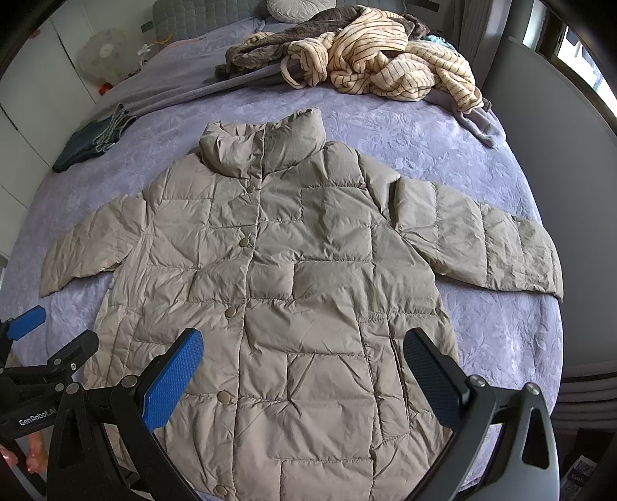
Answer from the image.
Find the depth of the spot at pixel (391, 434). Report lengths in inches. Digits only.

7.4

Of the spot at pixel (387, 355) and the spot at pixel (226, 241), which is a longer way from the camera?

spot at pixel (226, 241)

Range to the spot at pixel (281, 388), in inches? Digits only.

8.7

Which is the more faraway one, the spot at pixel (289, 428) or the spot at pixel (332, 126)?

spot at pixel (332, 126)

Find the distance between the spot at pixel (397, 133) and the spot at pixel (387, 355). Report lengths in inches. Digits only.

16.3

